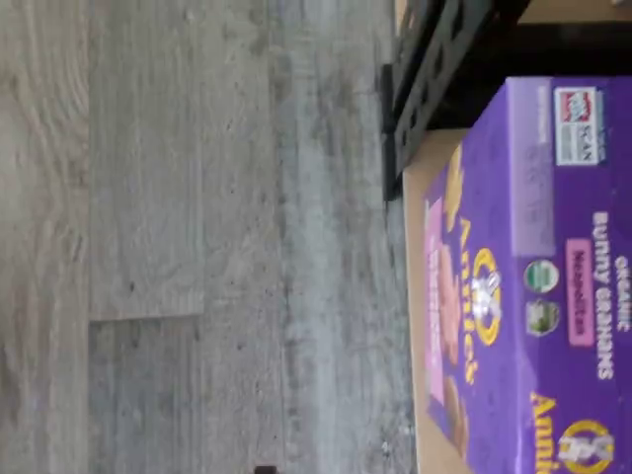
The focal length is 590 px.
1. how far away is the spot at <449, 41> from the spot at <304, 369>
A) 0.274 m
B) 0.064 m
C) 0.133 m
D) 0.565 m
A) 0.274 m
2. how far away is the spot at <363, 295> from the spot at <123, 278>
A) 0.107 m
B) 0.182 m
B) 0.182 m
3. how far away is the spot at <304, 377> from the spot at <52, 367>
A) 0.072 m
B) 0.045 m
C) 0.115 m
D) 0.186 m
D) 0.186 m
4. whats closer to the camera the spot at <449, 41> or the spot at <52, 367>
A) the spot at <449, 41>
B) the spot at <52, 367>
A) the spot at <449, 41>
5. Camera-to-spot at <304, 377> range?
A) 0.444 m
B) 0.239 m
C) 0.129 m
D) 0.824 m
A) 0.444 m
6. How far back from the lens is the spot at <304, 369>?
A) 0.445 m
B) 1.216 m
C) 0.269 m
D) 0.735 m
A) 0.445 m
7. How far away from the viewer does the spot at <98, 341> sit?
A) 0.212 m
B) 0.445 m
B) 0.445 m
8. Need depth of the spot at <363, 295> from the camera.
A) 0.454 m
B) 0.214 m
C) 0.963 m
A) 0.454 m
